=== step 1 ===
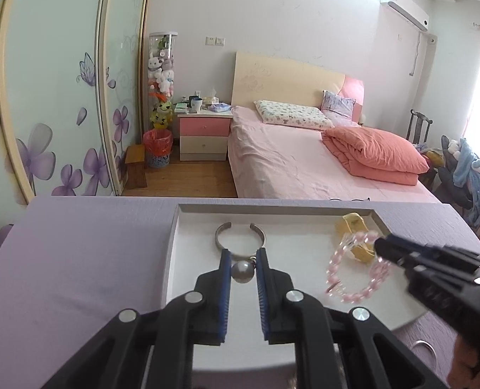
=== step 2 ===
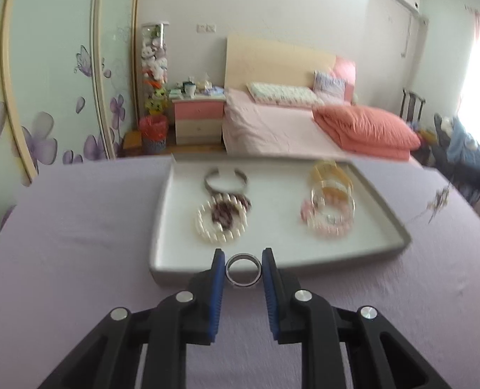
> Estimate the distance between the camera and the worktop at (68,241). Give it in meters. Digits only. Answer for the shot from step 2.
0.22
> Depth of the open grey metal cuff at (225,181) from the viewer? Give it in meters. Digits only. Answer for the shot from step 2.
0.34
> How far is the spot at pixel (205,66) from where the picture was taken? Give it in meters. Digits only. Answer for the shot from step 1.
1.76
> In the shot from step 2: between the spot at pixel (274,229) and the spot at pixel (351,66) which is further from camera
spot at pixel (351,66)
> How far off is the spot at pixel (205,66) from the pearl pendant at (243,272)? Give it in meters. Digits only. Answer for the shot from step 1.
2.09
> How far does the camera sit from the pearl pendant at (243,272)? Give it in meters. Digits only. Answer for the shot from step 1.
0.11
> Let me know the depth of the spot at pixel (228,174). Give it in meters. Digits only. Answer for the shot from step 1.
1.82
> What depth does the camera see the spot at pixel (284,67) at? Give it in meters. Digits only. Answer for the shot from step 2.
1.89
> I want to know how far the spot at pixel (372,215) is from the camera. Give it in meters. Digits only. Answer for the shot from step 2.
0.30
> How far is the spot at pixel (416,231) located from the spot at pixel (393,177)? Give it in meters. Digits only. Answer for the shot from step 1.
1.05
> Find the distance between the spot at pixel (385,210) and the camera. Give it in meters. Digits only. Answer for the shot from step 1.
0.40
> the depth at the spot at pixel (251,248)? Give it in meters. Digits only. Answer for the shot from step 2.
0.24
